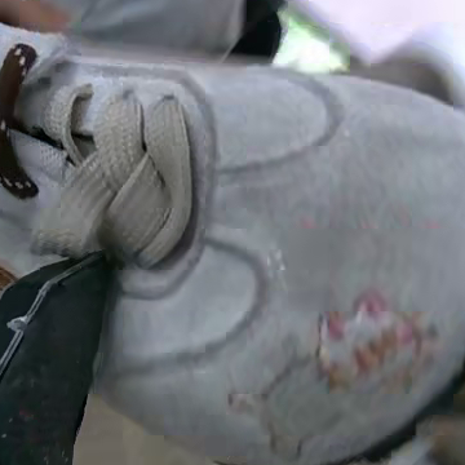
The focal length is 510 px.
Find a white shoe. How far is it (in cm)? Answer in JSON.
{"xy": [308, 227], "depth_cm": 7.8}
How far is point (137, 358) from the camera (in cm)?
8.7
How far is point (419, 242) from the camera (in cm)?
7.6
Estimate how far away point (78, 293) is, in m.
0.080
